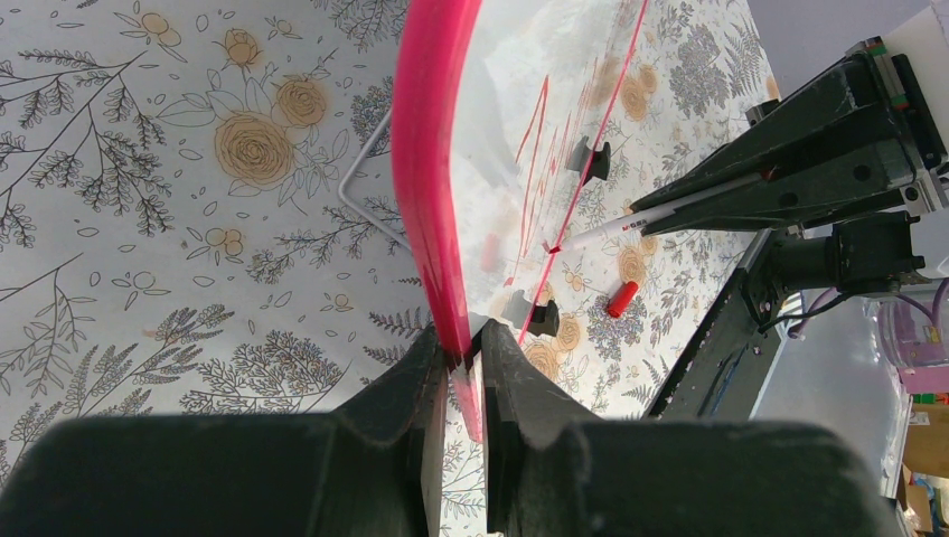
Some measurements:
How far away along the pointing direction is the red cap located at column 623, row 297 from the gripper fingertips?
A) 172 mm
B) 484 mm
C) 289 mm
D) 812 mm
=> A) 172 mm
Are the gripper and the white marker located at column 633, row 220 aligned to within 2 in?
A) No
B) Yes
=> A) No
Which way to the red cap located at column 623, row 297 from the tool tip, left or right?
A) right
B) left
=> A) right
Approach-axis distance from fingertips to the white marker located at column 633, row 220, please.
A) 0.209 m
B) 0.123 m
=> B) 0.123 m
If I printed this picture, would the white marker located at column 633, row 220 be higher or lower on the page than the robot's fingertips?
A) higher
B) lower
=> A) higher
